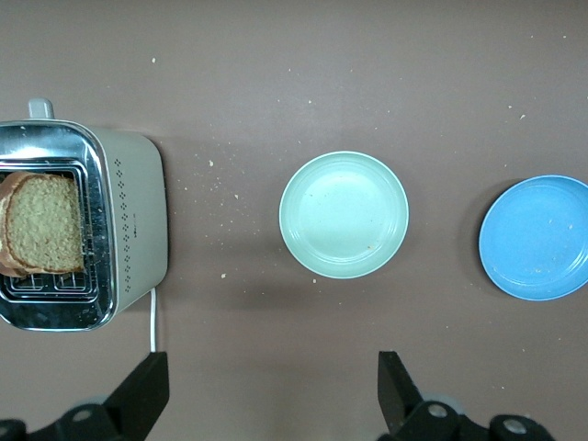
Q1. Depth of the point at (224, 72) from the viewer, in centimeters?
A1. 54.2 centimeters

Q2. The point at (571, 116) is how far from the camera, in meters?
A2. 0.536 meters

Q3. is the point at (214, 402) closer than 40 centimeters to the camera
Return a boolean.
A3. False

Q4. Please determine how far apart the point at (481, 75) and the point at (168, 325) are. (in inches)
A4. 25.3 inches

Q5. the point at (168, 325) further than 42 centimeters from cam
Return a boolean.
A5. True

